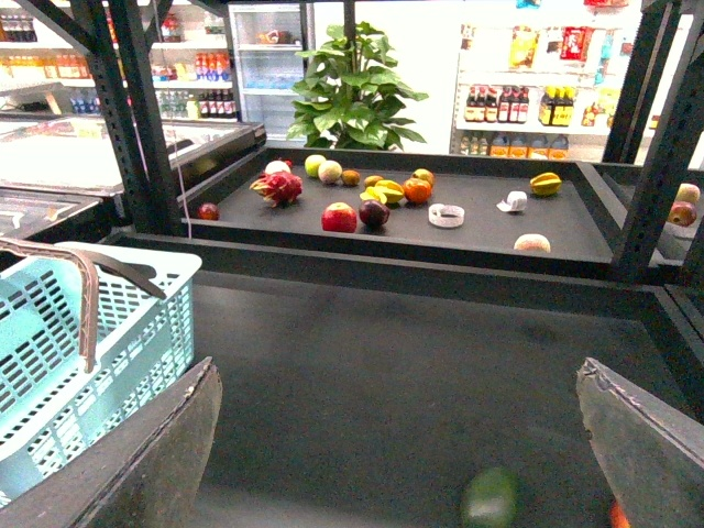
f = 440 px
Of the basket @ column 110, row 352 and pixel column 666, row 270, the lower depth value goes to the basket @ column 110, row 352.
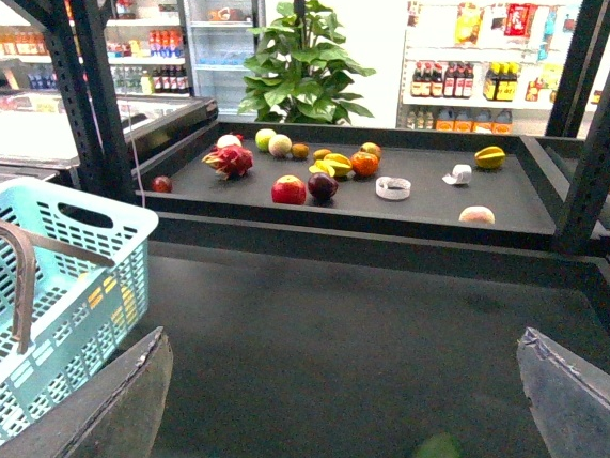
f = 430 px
Of pixel column 237, row 168 and pixel column 91, row 23, the lower depth value goes to pixel column 91, row 23.
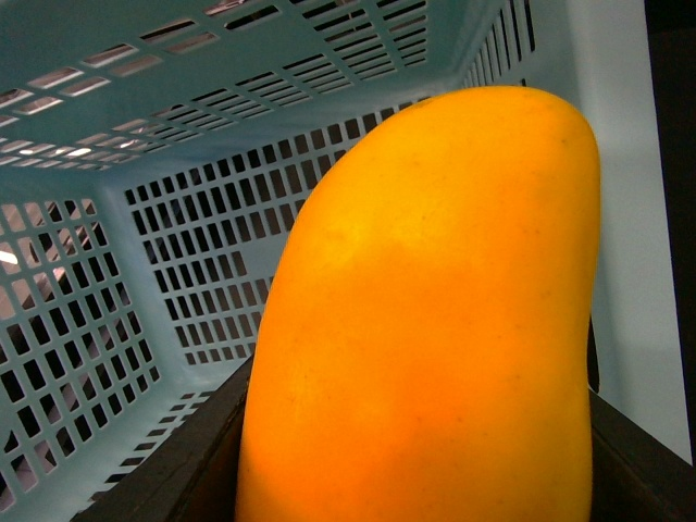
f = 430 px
Of the basket wall @ column 164, row 240 and the mango @ column 435, row 327, the lower depth value goes to the mango.
